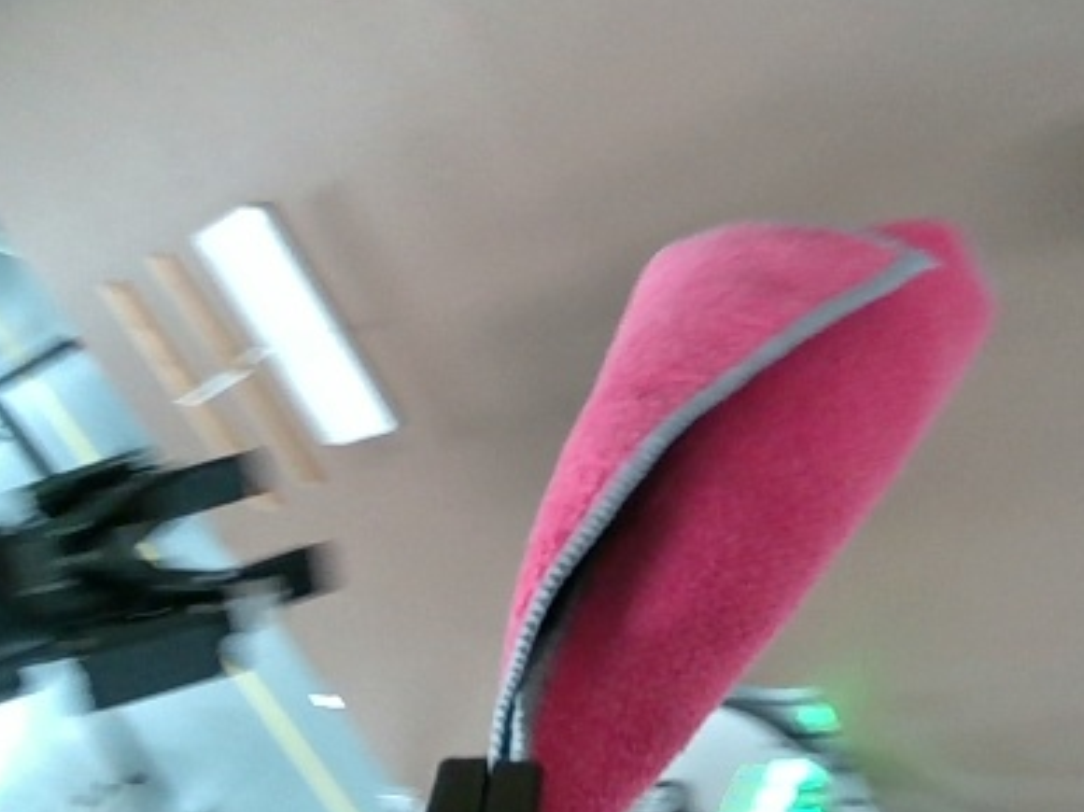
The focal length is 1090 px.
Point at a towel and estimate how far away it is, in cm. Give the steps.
Pixel: (757, 513)
Opposite edges: (575, 425), (811, 586)
Size in the image = sqrt((811 - 575)**2 + (586 - 425)**2) = 286 px
Physical size ~ 5.4 cm
Distance = focal length * physical size / size in the image = 1090 * 5.4 / 286 = 20.6 cm
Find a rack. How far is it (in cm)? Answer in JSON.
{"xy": [267, 326], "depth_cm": 106.3}
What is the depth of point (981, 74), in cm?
57.1
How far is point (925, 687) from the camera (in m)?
0.834
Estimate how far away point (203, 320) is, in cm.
112.2
